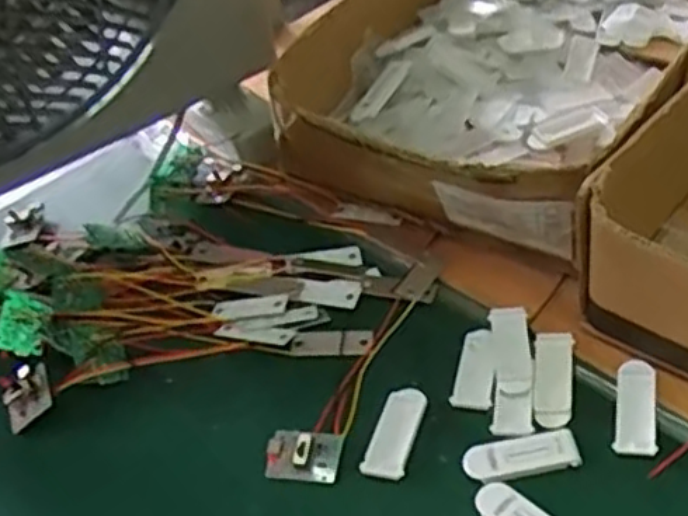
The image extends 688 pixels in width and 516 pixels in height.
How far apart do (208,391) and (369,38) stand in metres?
0.276

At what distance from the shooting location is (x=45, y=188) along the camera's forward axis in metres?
0.636

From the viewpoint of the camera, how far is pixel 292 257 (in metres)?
0.548

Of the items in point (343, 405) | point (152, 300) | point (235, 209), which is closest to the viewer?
point (343, 405)

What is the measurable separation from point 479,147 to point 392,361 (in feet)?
0.535

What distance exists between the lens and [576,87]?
1.955 ft

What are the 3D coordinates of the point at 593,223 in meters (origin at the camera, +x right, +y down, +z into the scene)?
(0.122, -0.017, 0.412)

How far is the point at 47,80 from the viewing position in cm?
53.4

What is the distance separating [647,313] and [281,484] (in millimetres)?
206

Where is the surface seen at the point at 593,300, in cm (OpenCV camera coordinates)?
(13.3, 2.2, 44.9)

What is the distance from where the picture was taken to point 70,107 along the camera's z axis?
0.560 m

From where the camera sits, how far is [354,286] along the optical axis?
529 millimetres

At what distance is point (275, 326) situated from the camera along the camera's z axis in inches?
20.01

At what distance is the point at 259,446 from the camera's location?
17.62 inches

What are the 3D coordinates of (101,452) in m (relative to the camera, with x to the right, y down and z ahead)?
(-0.131, 0.108, 0.491)

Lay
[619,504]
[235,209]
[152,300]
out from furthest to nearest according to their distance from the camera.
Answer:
[235,209] → [152,300] → [619,504]

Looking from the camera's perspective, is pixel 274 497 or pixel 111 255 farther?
pixel 111 255

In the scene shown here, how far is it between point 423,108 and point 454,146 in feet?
0.174

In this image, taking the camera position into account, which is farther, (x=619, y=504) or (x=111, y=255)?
(x=111, y=255)

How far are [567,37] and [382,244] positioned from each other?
224mm

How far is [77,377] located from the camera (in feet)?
1.607

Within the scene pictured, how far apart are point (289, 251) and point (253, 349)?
8.4 centimetres

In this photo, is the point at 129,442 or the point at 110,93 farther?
the point at 110,93
